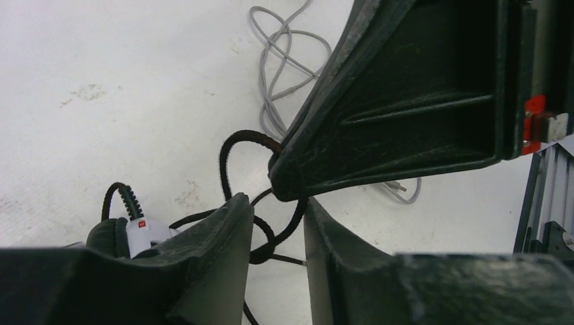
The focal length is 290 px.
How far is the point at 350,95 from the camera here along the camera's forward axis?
99 mm

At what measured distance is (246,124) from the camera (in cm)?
33.0

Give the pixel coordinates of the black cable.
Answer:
[226,156]

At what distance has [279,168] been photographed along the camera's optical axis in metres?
0.11

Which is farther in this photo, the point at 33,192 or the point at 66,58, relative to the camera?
the point at 66,58

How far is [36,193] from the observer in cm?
22.8

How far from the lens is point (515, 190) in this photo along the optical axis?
1.535 ft

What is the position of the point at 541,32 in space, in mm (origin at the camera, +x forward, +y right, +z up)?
(85, 75, 39)

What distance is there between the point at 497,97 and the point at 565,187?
62.6cm

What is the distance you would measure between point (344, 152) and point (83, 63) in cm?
30.4

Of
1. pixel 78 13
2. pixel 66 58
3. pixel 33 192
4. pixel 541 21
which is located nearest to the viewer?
pixel 541 21

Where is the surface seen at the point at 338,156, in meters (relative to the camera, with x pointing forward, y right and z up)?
(0.106, 0.019, 0.003)

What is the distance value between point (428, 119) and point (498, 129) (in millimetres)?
21

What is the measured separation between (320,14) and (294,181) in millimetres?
450

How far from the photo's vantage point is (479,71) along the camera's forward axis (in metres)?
0.09

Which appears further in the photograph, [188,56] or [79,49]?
[188,56]

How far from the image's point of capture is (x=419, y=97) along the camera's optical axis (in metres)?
0.10

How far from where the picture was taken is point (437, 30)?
0.305ft
